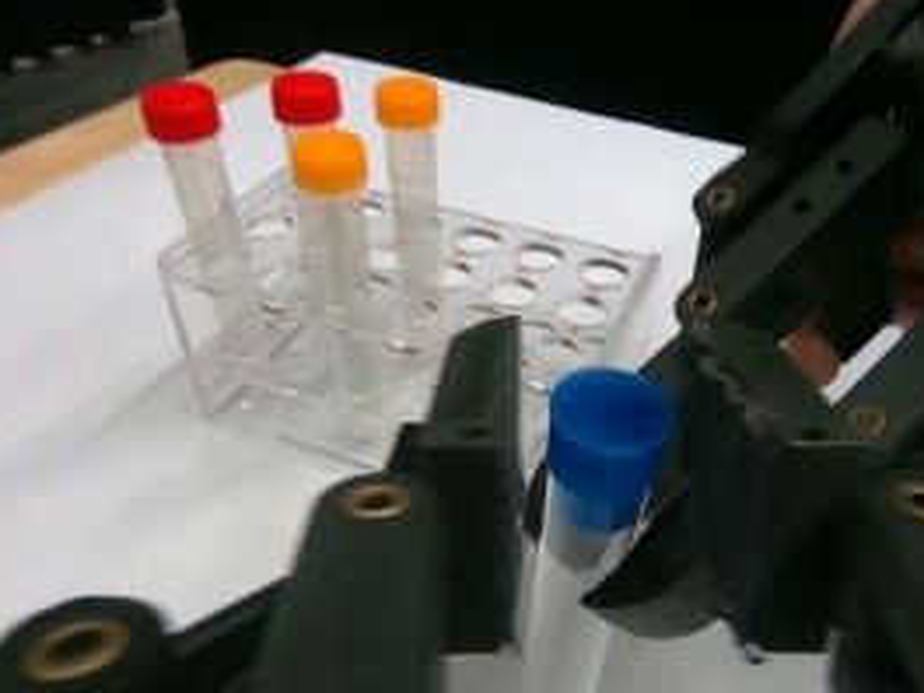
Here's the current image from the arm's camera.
Suppose the orange cap at 327,155 were placed in the blue-capped test tube at 610,404's spot. Would it appear smaller in the camera image than it does now? Format: JSON
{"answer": "no"}
In a copy of this image mirrored left-to-right, is the orange cap at 327,155 to the right or left of the blue-capped test tube at 610,404? Format: JSON
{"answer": "right"}
To stretch a string straight from the camera to one object, which needs the shorter string, the orange cap at 327,155 or the blue-capped test tube at 610,404? Format: JSON
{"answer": "the blue-capped test tube"}
